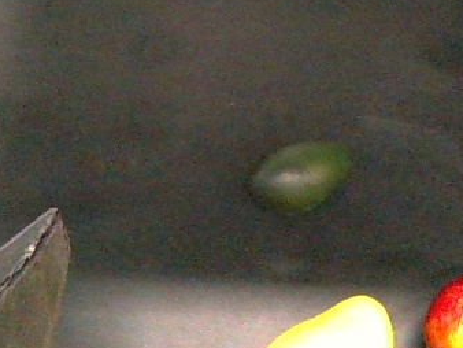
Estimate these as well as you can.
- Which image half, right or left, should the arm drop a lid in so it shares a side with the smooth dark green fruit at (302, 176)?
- Right.
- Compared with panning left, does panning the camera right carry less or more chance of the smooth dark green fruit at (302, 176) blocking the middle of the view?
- More.
